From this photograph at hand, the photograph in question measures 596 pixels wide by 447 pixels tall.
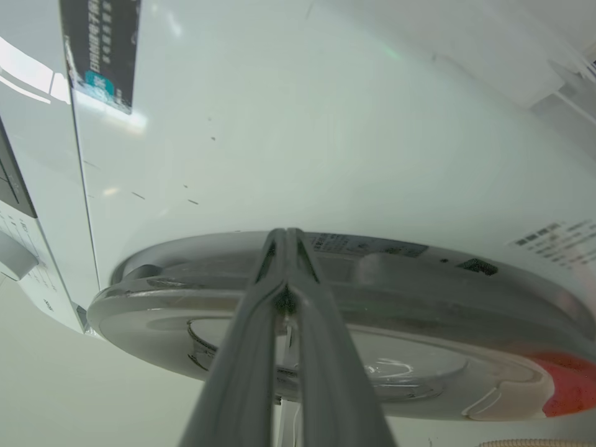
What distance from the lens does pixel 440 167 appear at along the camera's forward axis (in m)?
0.132

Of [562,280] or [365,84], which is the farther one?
[562,280]

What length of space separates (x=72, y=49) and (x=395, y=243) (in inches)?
6.73

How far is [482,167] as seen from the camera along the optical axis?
0.426 ft

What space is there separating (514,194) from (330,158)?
0.277 feet

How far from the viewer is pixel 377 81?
10.5 centimetres

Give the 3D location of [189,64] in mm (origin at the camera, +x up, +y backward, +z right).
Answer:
(56, -105, -38)

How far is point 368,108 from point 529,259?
0.130 m

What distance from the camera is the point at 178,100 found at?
116 mm

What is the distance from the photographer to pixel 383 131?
0.120 metres

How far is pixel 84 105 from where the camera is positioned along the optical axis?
12.3 cm

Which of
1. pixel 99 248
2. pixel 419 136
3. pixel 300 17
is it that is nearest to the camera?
pixel 300 17

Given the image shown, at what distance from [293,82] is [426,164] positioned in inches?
2.55

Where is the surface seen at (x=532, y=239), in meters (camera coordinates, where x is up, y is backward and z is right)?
(-0.008, -0.160, 0.119)

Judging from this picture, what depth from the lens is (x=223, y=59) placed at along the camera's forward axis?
0.337 ft

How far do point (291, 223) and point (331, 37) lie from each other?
94 mm

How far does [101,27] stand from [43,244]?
0.721 ft

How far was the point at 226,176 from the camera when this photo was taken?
0.147 meters

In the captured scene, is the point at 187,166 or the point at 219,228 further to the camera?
the point at 219,228

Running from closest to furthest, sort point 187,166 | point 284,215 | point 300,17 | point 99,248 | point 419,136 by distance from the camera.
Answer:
point 300,17 → point 419,136 → point 187,166 → point 284,215 → point 99,248

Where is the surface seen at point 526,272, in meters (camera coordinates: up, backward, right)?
(-0.027, -0.177, 0.128)

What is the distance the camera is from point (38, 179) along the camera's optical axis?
168 millimetres

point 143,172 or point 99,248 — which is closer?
point 143,172
